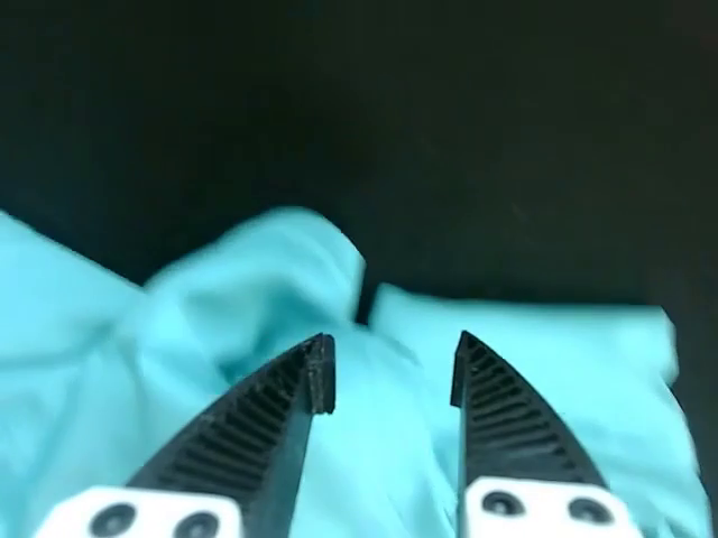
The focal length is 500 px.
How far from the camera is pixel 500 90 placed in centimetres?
22.0

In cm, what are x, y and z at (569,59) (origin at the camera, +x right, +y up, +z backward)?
(8.7, 9.1, -22.1)

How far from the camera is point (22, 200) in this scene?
0.698ft

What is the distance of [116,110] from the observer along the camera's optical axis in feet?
0.706

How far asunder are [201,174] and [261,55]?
5.7cm

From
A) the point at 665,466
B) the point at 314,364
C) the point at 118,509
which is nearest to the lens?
the point at 118,509

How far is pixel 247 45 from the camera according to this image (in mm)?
218

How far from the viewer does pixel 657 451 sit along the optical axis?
20.6 cm

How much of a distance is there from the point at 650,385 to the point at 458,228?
0.102m

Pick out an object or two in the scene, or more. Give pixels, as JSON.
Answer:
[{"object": "teal shirt", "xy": [226, 326]}]

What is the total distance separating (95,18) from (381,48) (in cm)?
12.3

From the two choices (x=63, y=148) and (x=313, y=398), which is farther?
(x=63, y=148)

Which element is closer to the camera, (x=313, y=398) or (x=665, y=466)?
(x=313, y=398)

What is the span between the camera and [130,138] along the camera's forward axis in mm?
215

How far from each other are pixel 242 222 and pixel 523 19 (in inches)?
5.91

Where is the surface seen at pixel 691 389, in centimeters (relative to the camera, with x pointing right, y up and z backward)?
(13.5, -5.0, -21.2)

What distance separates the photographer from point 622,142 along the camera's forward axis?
0.219m

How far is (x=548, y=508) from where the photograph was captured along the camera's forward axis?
0.075 meters
